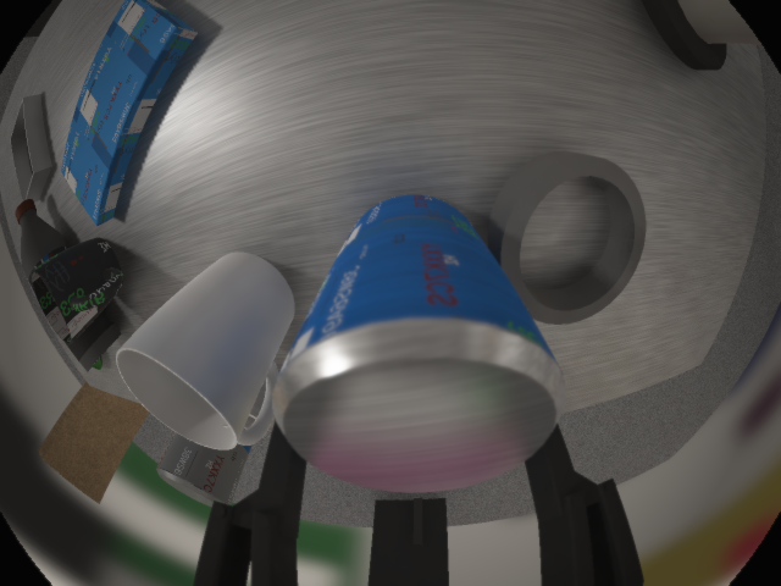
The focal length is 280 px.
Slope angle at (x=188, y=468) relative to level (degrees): 90
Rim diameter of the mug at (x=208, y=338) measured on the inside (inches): 2.7
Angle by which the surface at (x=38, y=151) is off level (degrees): 90
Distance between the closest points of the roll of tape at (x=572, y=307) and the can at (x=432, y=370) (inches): 0.2
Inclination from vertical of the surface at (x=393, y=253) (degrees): 0
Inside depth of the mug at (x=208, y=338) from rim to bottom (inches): 3.6
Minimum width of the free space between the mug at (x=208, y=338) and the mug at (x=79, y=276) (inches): 2.8
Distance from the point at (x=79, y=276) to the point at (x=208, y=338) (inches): 6.7
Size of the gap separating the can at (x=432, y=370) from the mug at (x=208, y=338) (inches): 1.5
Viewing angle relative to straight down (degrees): 31
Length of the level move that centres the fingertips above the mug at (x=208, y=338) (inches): 4.3
